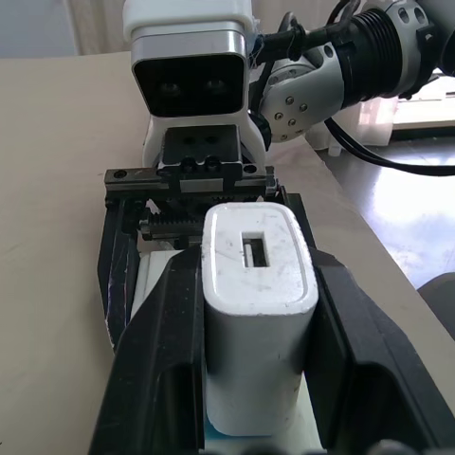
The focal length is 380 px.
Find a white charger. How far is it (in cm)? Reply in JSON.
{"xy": [257, 314], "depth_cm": 6.8}
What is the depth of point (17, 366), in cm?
15.5
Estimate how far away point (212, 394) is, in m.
0.086
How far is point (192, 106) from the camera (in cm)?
15.4
